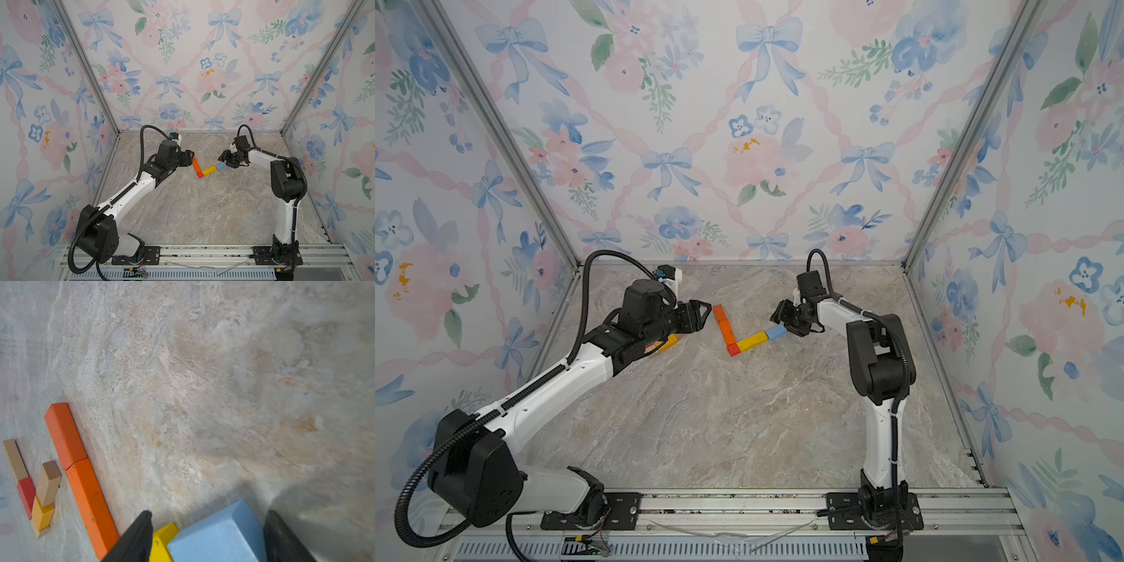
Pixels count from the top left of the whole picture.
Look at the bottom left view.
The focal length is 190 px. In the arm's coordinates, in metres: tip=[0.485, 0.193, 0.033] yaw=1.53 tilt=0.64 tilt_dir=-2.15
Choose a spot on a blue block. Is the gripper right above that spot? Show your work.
Blue block: at (215, 546)
Going straight down, the gripper lands at: (212, 520)
Gap right in the image ≈ 0.001 m
Gap up in the image ≈ -0.012 m
Image right, in the arm's axes = (cos(yaw), sin(yaw)) = (cos(1.53), sin(1.53)) = (0.041, 0.999)
Image up, in the arm's axes = (-sin(yaw), cos(yaw)) = (-0.999, 0.041)
Move = gap right * image right + gap up * image up = 0.001 * (0.041, 0.999) + (-0.012) * (-0.999, 0.041) = (0.012, 0.001) m
New position = tip + move = (0.485, 0.193) + (0.012, 0.001) = (0.497, 0.194) m
Length of the move = sqrt(0.012^2 + 0.001^2) = 0.012 m
Lined up (within 0.02 m)? 0.012 < 0.02, so yes
